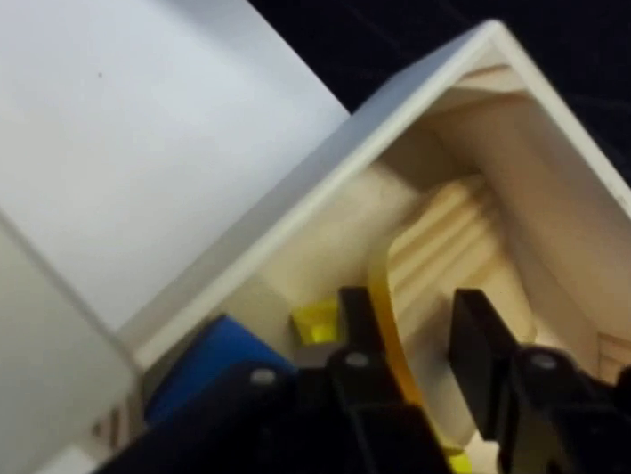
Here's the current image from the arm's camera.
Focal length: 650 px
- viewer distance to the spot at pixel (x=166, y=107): 7.5 inches
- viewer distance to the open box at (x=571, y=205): 6.7 inches
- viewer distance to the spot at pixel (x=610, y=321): 8.3 inches
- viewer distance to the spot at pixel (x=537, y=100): 5.5 inches
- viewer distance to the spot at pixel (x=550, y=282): 8.5 inches
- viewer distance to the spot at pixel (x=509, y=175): 7.1 inches
